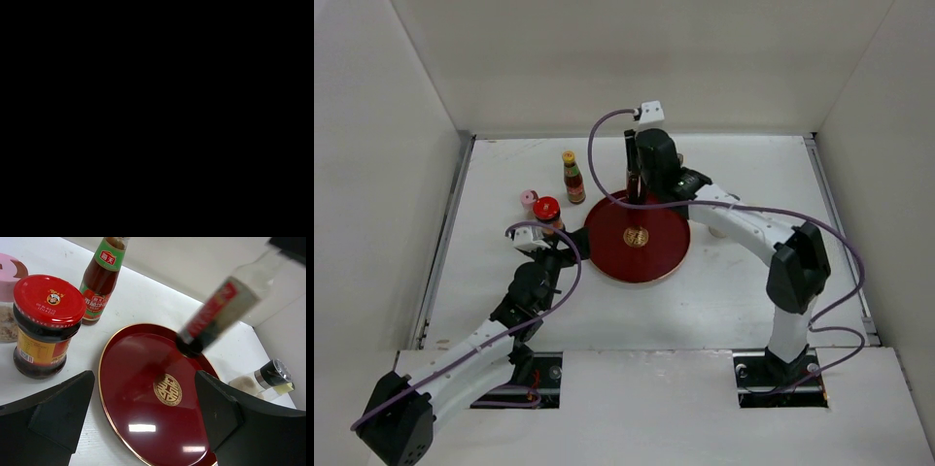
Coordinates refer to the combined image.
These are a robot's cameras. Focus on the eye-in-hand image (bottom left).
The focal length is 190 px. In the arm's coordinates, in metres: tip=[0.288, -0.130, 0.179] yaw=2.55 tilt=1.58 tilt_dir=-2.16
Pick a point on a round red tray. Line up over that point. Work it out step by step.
Round red tray: pixel (144, 428)
Where the gripper would land: (84, 430)
Offset right in the image ≈ 0.094 m
Offset up in the image ≈ 0.018 m
Image right, in the arm's axes = (cos(yaw), sin(yaw)) = (cos(2.55), sin(2.55)) = (-0.830, 0.558)
Image up, in the arm's axes = (-sin(yaw), cos(yaw)) = (-0.558, -0.830)
Move = offset right · image right + offset up · image up = 0.094 · (-0.830, 0.558) + 0.018 · (-0.558, -0.830) = (-0.088, 0.038) m
Target = tip + move = (0.288, -0.130) + (-0.088, 0.038) = (0.200, -0.092) m
Distance to move = √((-0.088)² + 0.038²) = 0.096 m
Lined up before moving (within 0.02 m)? 0.096 ≥ 0.02, so no
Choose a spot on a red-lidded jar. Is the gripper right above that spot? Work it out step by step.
Red-lidded jar: pixel (45, 322)
Where the gripper would land: (84, 430)
Offset right in the image ≈ -0.084 m
Offset up in the image ≈ 0.050 m
Image right, in the arm's axes = (cos(yaw), sin(yaw)) = (cos(2.55), sin(2.55)) = (-0.830, 0.558)
Image up, in the arm's axes = (-sin(yaw), cos(yaw)) = (-0.558, -0.830)
Move = offset right · image right + offset up · image up = -0.084 · (-0.830, 0.558) + 0.050 · (-0.558, -0.830) = (0.042, -0.088) m
Target = tip + move = (0.288, -0.130) + (0.042, -0.088) = (0.330, -0.218) m
Distance to move = √(0.042² + (-0.088)²) = 0.098 m
Lined up (within 0.02 m)? 0.098 ≥ 0.02, so no
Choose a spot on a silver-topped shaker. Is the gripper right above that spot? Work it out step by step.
Silver-topped shaker: pixel (272, 375)
Where the gripper would land: (84, 430)
Offset right in the image ≈ 0.355 m
Offset up in the image ≈ 0.144 m
Image right, in the arm's axes = (cos(yaw), sin(yaw)) = (cos(2.55), sin(2.55)) = (-0.830, 0.558)
Image up, in the arm's axes = (-sin(yaw), cos(yaw)) = (-0.558, -0.830)
Move = offset right · image right + offset up · image up = 0.355 · (-0.830, 0.558) + 0.144 · (-0.558, -0.830) = (-0.375, 0.079) m
Target = tip + move = (0.288, -0.130) + (-0.375, 0.079) = (-0.087, -0.051) m
Distance to move = √((-0.375)² + 0.079²) = 0.383 m
Lined up (within 0.02 m)? 0.383 ≥ 0.02, so no
